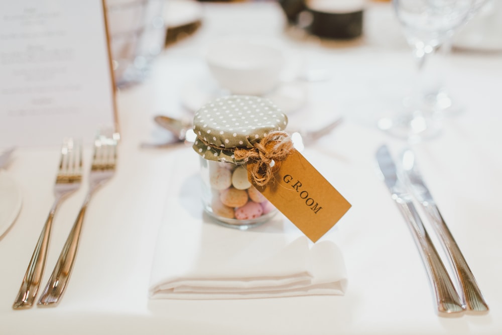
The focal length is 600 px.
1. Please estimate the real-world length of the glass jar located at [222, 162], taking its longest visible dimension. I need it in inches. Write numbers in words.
four inches
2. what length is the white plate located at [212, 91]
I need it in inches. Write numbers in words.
six inches
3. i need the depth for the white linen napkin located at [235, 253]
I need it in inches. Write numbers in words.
nineteen inches
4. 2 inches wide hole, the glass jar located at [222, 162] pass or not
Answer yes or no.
no
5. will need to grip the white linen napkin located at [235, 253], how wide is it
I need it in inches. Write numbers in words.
six inches
